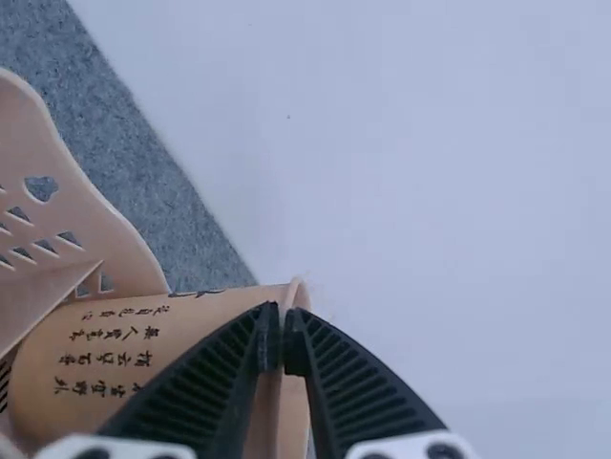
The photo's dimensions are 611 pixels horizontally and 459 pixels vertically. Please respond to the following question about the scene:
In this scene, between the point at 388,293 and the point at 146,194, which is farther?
the point at 388,293

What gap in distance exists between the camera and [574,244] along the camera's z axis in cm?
39.0

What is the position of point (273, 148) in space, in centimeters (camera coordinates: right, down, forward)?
(-3.8, -7.5, 39.8)

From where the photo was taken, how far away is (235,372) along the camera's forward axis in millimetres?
97

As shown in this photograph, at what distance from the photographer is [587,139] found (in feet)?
1.08

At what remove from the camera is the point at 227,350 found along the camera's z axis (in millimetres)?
104

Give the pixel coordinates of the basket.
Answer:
(43, 225)

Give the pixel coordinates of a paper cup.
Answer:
[124, 359]

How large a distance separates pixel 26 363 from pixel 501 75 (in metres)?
0.33

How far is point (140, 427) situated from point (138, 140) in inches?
14.26

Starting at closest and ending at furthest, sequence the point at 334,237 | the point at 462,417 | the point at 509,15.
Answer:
the point at 509,15 → the point at 334,237 → the point at 462,417

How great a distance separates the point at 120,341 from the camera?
15.3 centimetres

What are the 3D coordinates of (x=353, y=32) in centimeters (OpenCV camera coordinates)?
(2.9, -14.7, 32.0)

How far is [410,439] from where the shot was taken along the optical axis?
2.96 inches

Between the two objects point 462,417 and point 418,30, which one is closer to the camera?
point 418,30

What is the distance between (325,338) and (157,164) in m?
0.35

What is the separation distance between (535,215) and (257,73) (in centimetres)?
27.0

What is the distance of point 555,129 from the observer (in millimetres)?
331

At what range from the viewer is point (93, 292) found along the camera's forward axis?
207 millimetres
